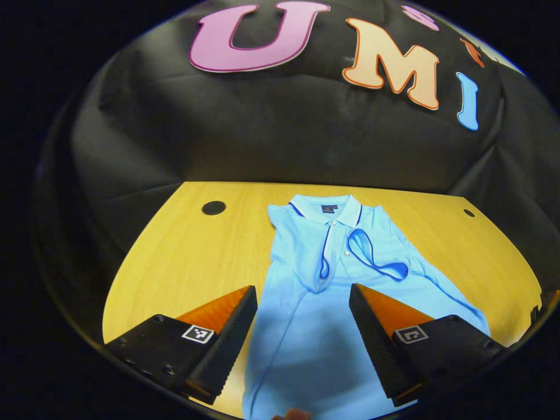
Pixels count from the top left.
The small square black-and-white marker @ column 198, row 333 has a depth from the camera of 0.063 m.
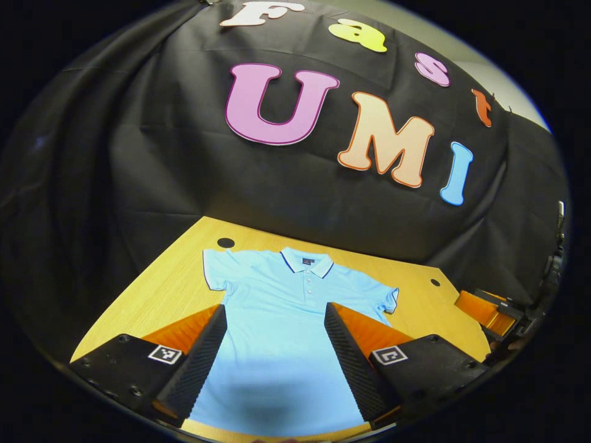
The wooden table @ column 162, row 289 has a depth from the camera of 0.317 m.
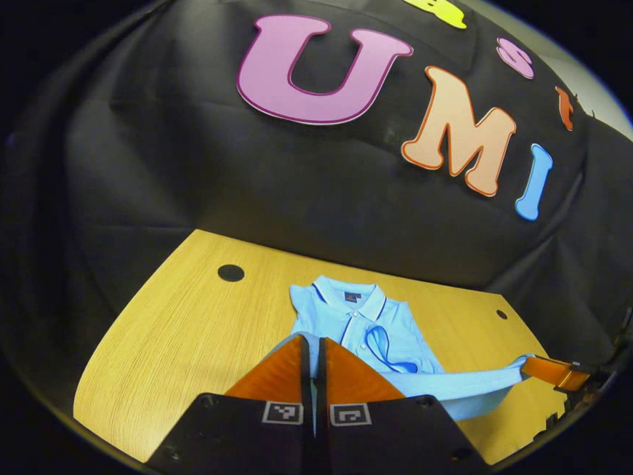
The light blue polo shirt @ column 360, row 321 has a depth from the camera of 0.402 m.
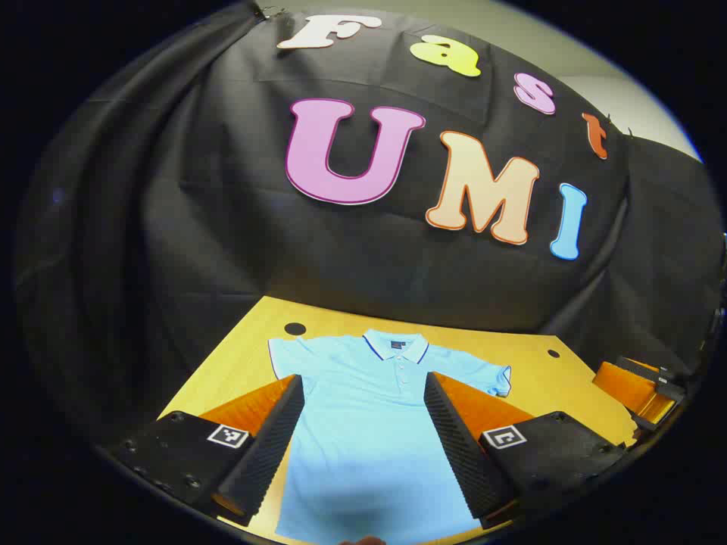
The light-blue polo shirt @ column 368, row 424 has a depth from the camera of 0.297 m.
